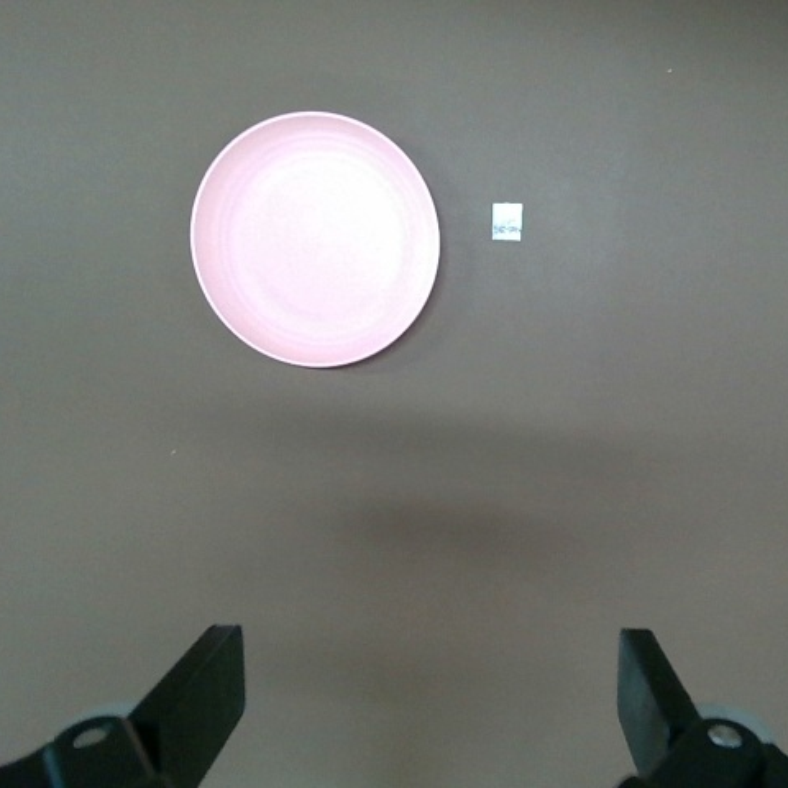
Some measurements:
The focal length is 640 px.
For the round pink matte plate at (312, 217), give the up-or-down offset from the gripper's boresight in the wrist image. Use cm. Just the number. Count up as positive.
18.1
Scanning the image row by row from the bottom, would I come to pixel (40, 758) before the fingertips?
yes
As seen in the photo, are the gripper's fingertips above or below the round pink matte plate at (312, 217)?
below
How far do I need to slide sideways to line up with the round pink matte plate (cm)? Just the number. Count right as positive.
-12.2
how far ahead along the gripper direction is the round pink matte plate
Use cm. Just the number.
37.2
